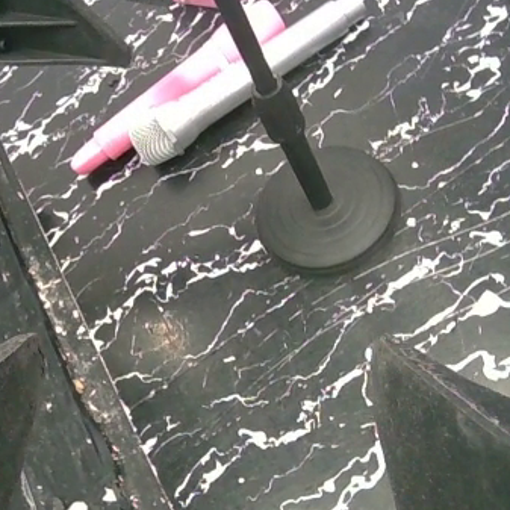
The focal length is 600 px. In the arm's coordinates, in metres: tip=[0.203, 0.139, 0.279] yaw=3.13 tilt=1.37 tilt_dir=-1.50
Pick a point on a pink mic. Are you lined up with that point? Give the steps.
Pink mic: pixel (109, 143)
Where the gripper would land if lowered vertically: (370, 492)
Error right in the picture: about -0.198 m
Error up in the picture: about 0.314 m
Picture right, in the arm's axes = (cos(yaw), sin(yaw)) = (cos(3.13), sin(3.13)) = (-1.000, 0.012)
Picture up, in the arm's axes = (-sin(yaw), cos(yaw)) = (-0.012, -1.000)
Move = error right * picture right + error up * picture up = -0.198 * (-1.000, 0.012) + 0.314 * (-0.012, -1.000) = (0.194, -0.316) m
Goal = tip + move = (0.203, 0.139) + (0.194, -0.316) = (0.397, -0.177) m
Length of the move = sqrt(0.194^2 + (-0.316)^2) = 0.371 m
Lined up (within 0.02 m)? 0.371 >= 0.02, so no
